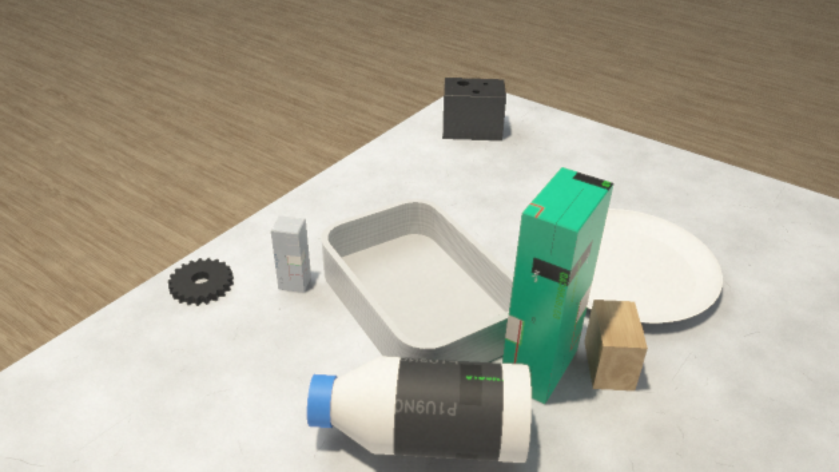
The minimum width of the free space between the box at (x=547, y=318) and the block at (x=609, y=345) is 6 mm.
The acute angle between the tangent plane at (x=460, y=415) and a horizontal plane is 46 deg.
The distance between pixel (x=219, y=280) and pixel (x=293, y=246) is 69 mm.
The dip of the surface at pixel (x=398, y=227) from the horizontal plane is 90 deg.
